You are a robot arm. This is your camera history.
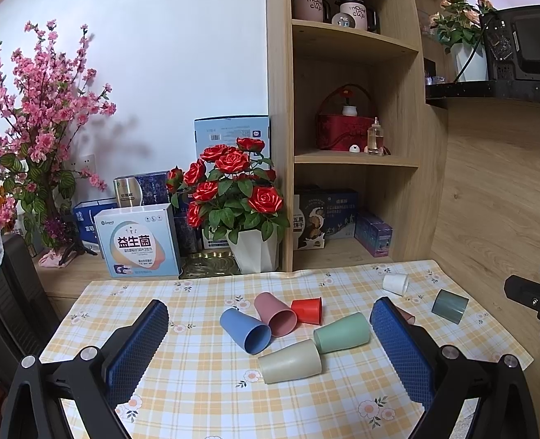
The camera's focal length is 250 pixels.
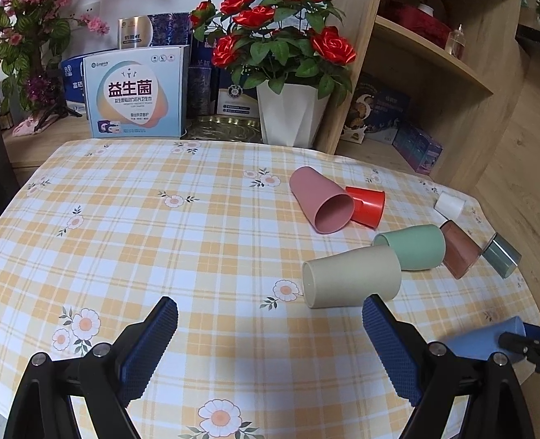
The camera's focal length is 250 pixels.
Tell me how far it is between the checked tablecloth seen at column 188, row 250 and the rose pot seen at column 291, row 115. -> Somewhere around 35.4 cm.
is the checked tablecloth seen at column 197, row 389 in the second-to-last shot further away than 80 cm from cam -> No
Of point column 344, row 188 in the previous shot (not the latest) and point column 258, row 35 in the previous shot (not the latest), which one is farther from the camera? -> Point column 344, row 188 in the previous shot (not the latest) is deeper.
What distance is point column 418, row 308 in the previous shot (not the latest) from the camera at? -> Depth: 57.2 cm.
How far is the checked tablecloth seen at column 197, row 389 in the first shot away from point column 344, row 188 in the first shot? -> approx 93.8 cm
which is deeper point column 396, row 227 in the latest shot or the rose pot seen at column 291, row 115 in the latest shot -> The more distant is the rose pot seen at column 291, row 115 in the latest shot.
